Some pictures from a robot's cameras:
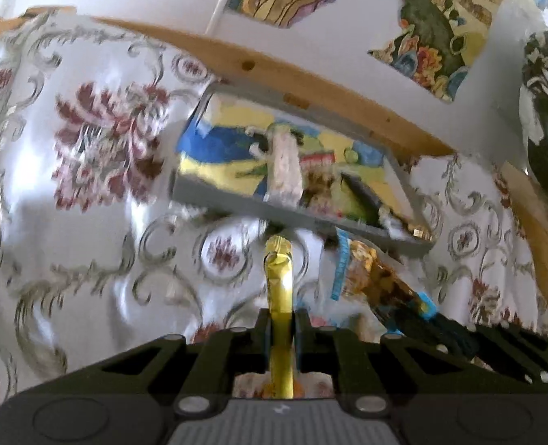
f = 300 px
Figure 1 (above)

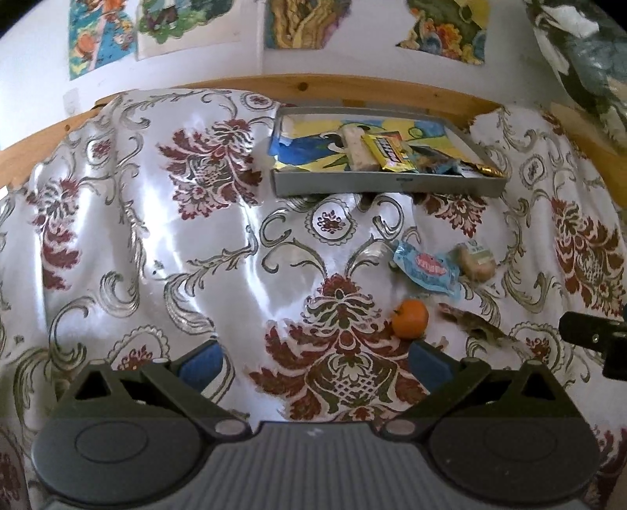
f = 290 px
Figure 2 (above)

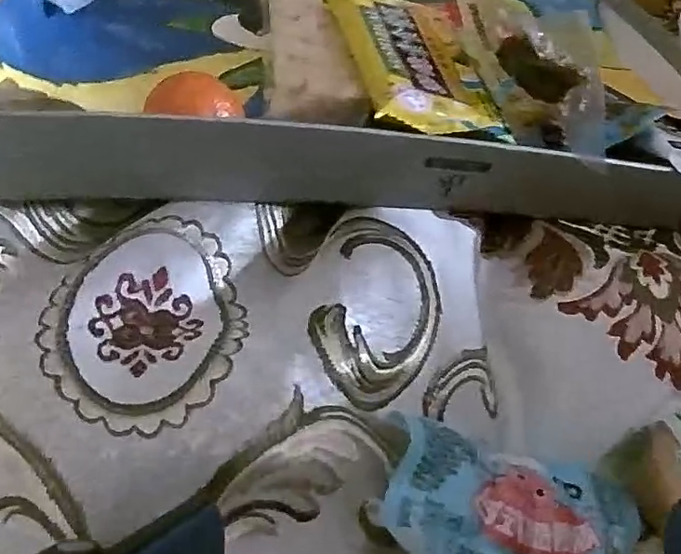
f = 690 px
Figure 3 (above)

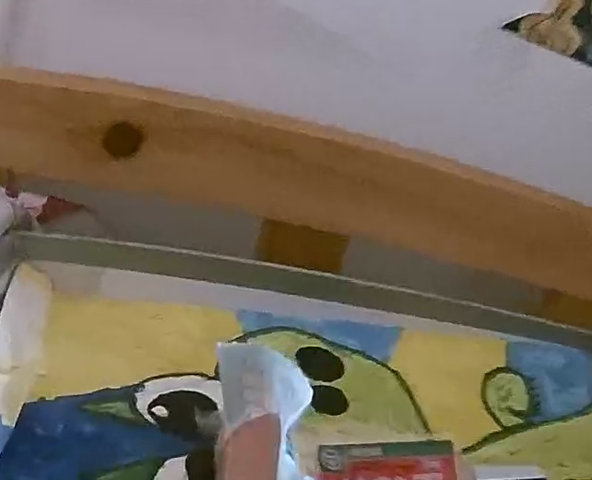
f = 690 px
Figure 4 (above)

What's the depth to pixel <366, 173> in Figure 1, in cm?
Depth: 51.1 cm.
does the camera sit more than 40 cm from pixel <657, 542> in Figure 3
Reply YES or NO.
NO
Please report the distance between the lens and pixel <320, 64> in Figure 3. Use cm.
Looks like 25.5 cm.
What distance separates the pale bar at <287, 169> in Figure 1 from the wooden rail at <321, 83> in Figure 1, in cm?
I get 23.9 cm.
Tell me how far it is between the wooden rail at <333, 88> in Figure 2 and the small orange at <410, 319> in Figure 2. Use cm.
Close to 49.0 cm.
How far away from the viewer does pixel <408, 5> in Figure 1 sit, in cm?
I'd say 45.4 cm.
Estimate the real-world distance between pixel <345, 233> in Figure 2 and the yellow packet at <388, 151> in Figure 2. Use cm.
~14.6 cm
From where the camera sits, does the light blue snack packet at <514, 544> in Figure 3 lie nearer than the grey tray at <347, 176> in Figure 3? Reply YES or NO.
YES
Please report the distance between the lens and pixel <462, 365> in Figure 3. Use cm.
Roughly 21.8 cm.
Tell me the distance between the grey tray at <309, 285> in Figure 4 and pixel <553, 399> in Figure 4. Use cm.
Just about 15.7 cm.
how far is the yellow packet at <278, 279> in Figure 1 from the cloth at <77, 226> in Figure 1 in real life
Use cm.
Looks like 21.5 cm.
